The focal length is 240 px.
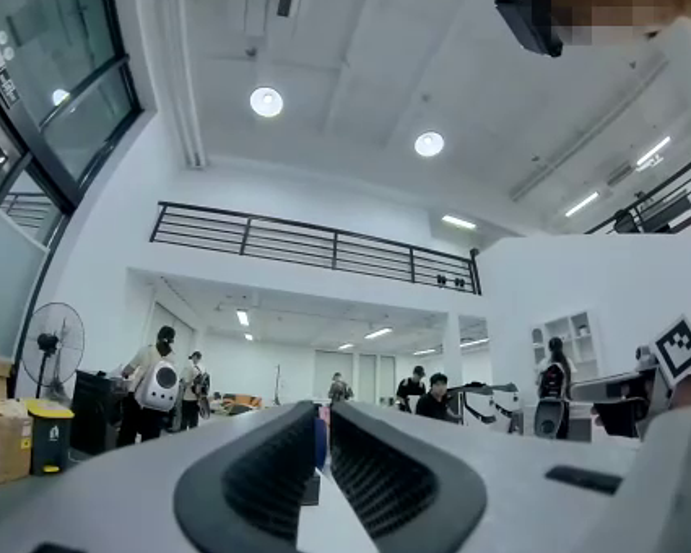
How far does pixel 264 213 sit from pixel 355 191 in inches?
75.33

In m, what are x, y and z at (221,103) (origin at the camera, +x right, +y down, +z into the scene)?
(-2.278, -3.363, 3.779)

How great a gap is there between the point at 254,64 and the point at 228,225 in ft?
9.42

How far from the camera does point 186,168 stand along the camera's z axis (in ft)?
12.51

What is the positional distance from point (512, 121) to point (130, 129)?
680.0 cm

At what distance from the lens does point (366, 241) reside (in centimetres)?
440.4

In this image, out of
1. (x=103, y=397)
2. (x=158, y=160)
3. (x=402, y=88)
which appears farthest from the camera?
(x=402, y=88)

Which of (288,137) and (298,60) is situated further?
(288,137)

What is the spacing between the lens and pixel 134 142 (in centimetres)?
230.6

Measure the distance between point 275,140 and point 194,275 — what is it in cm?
309.8

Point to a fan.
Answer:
(51, 345)

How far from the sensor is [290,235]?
3950mm

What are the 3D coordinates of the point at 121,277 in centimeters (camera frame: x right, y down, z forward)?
(-309.7, -1.0, 259.9)

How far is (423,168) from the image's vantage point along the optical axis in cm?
539.5

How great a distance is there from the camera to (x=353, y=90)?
13.137ft

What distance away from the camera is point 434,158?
533.1 cm

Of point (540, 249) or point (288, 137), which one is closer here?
point (540, 249)

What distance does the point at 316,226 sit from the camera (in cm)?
405.7
